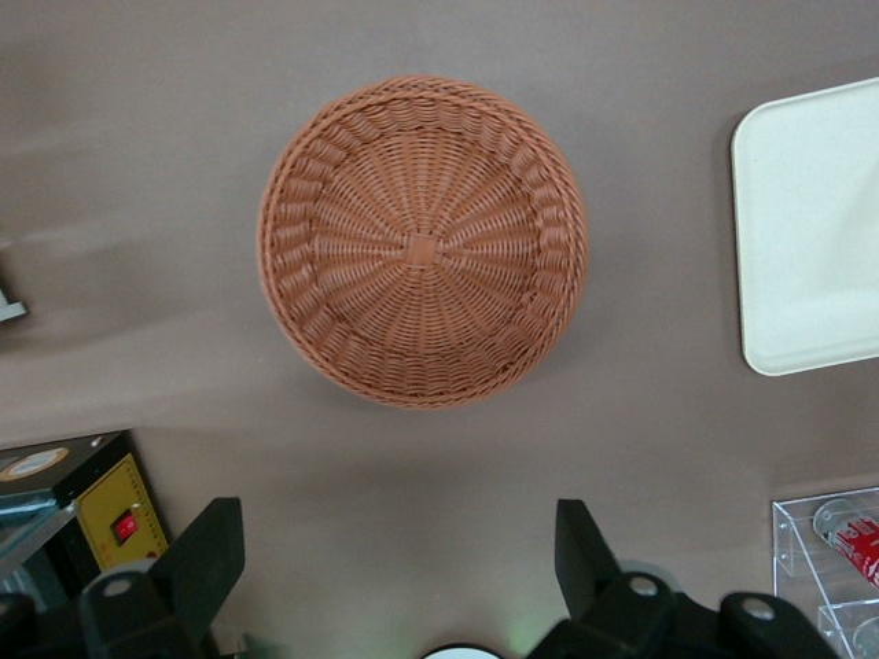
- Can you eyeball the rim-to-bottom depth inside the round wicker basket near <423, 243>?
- about 1.8 inches
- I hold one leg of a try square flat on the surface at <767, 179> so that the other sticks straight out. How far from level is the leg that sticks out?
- about 90°
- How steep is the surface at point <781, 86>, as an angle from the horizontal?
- about 0°
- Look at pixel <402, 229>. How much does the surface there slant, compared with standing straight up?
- about 89°
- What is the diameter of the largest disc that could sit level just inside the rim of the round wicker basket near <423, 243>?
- about 10.8 inches
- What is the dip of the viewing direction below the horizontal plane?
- about 74°
